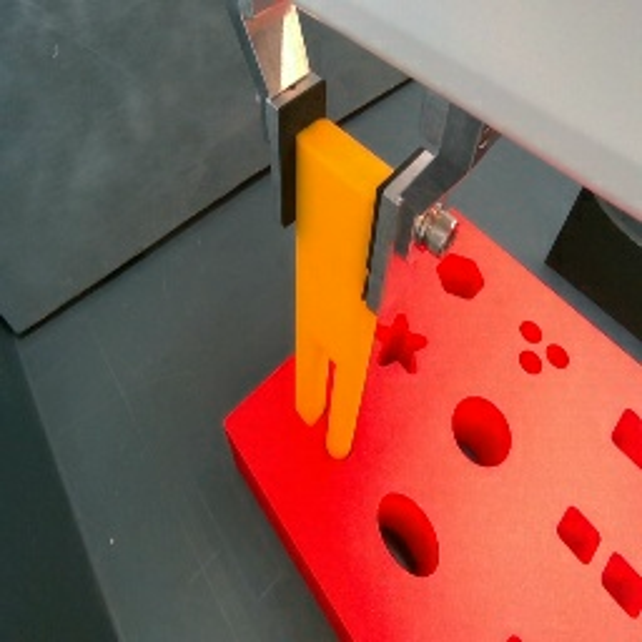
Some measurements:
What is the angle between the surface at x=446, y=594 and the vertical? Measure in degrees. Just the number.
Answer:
89
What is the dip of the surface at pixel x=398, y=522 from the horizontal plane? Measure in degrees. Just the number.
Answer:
88
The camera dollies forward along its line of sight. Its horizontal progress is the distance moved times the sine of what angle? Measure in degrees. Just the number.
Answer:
37
